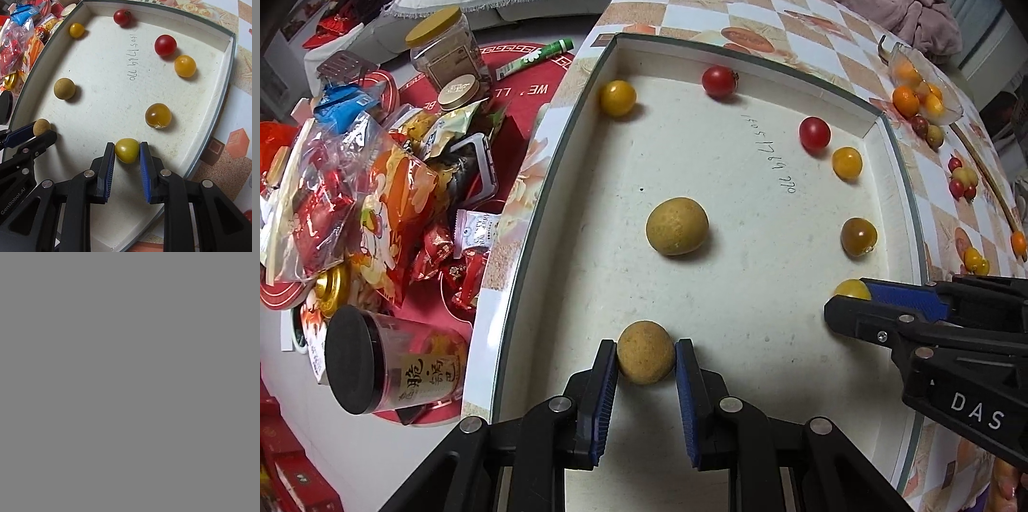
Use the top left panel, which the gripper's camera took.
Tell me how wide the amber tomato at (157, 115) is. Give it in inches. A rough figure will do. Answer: That'd be about 1 in.
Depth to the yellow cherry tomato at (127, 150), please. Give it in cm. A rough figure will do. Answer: Maybe 11 cm.
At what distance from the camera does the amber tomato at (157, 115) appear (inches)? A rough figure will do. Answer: It's 4 in away.
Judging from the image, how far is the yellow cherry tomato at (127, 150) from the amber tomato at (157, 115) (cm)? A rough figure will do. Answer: Estimated: 4 cm.
